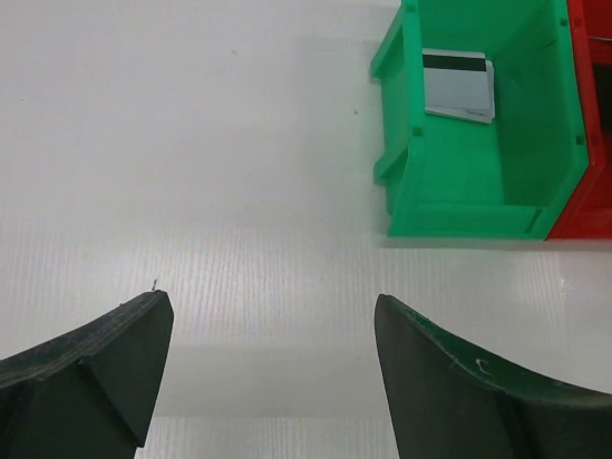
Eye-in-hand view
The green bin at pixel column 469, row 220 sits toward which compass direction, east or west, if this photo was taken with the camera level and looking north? east
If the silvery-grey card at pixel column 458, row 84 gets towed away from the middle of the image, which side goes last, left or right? left
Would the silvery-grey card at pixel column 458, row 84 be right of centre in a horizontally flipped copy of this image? no
